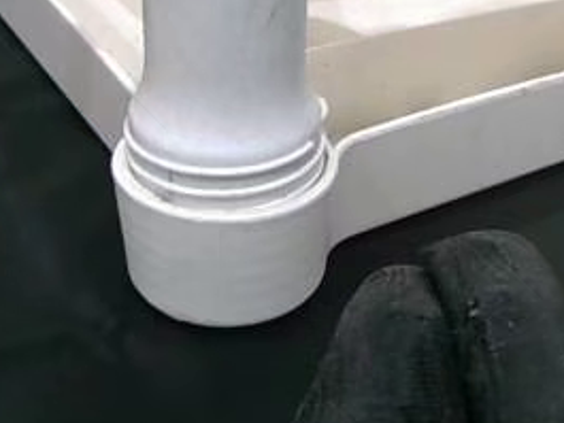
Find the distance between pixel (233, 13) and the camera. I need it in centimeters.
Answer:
Maybe 18.7 cm.
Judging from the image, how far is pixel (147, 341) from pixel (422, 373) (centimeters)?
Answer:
Around 16.6 cm, point to point.
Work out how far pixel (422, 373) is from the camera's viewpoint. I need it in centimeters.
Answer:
6.8 cm or so.
